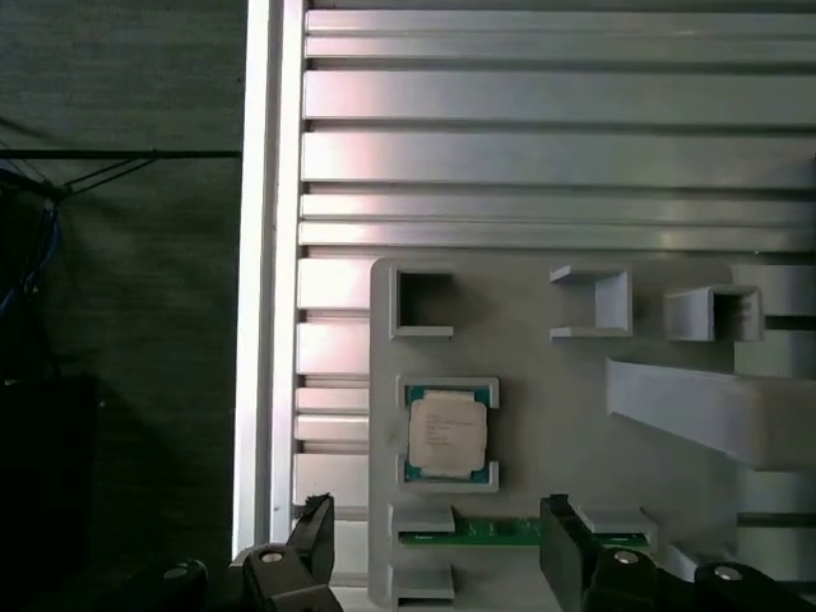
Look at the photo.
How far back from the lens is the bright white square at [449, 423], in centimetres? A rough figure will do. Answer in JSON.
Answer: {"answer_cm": 29}
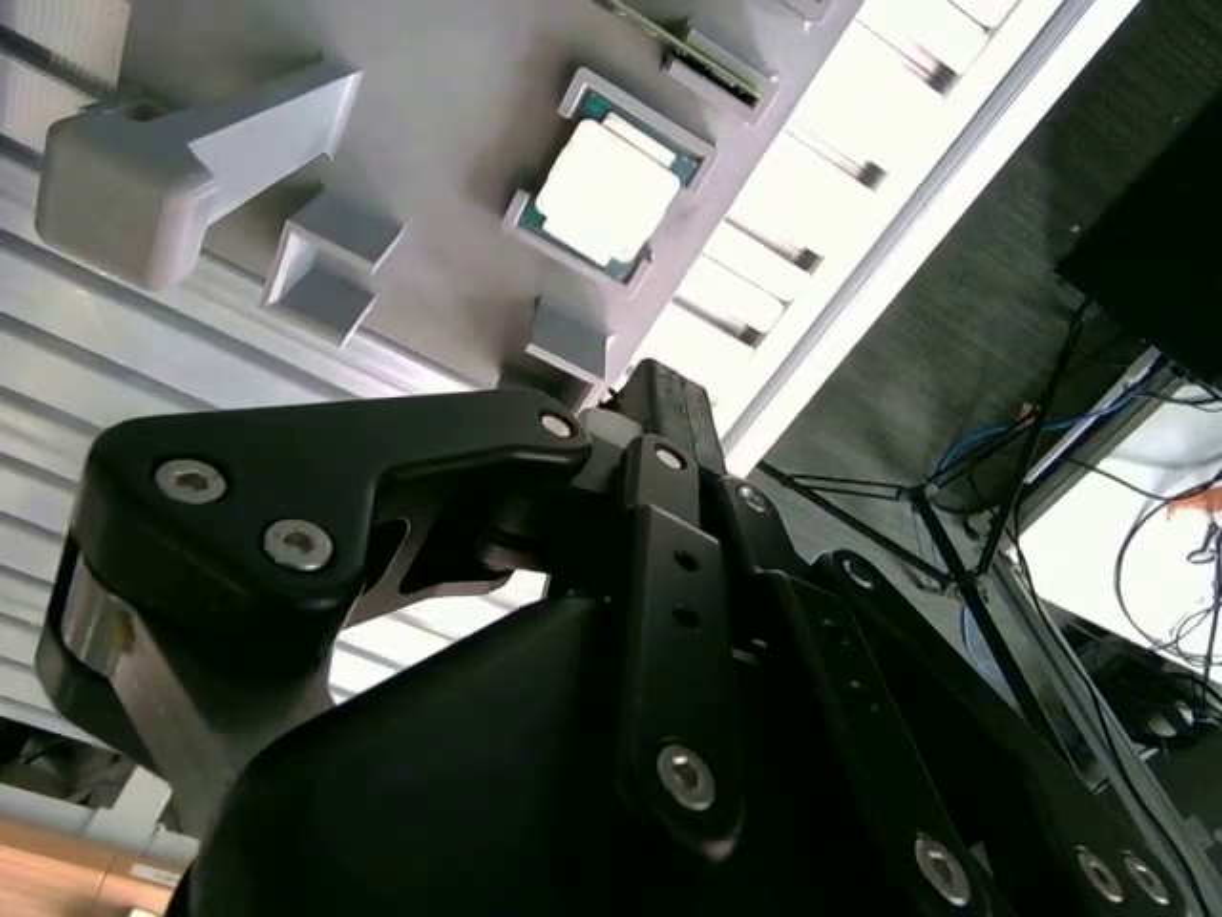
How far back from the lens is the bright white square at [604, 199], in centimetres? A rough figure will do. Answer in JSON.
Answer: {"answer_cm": 28}
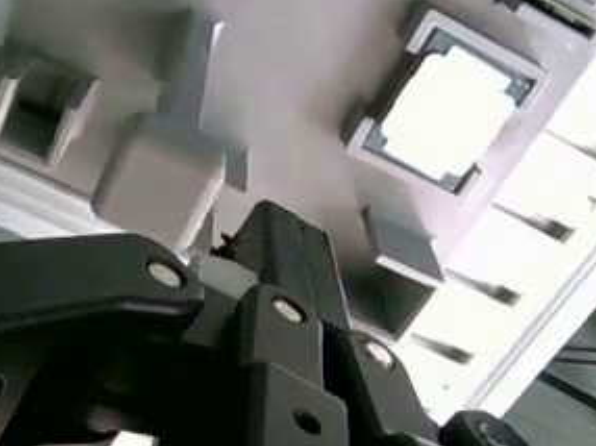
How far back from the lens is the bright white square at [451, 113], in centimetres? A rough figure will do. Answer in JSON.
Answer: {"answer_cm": 33}
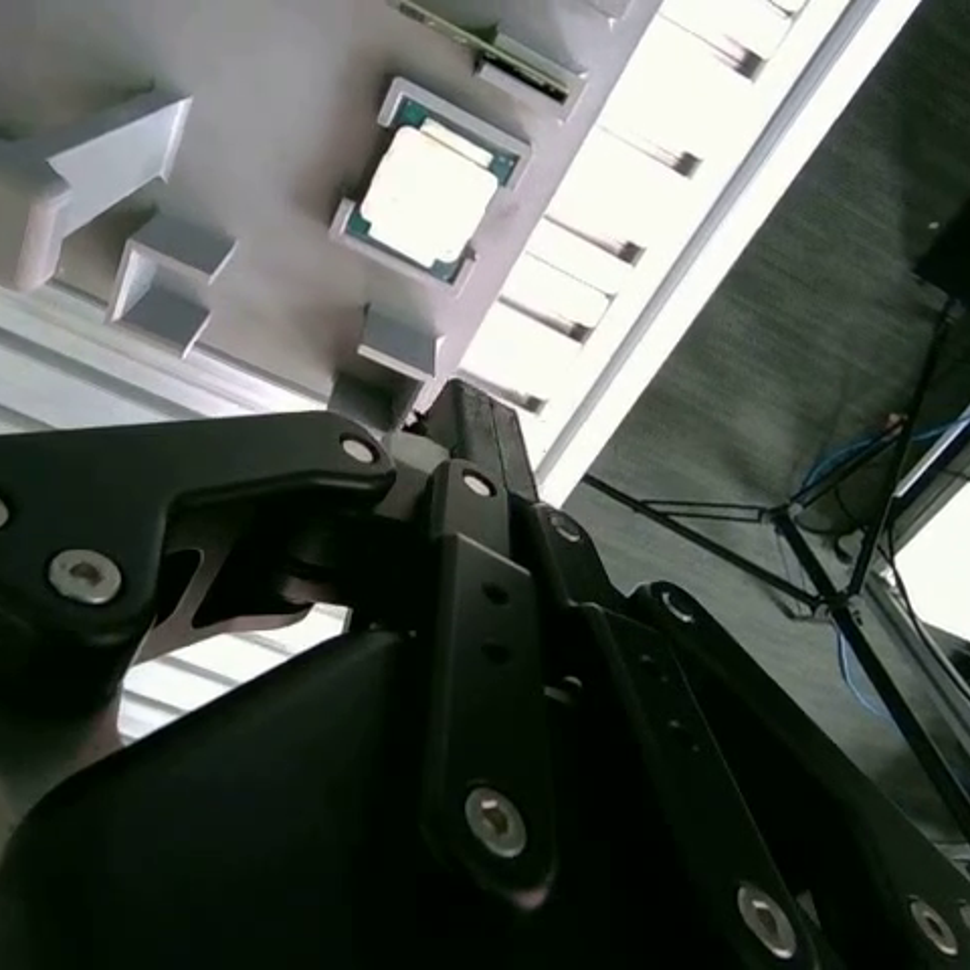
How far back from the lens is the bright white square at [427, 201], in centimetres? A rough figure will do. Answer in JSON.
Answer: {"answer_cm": 30}
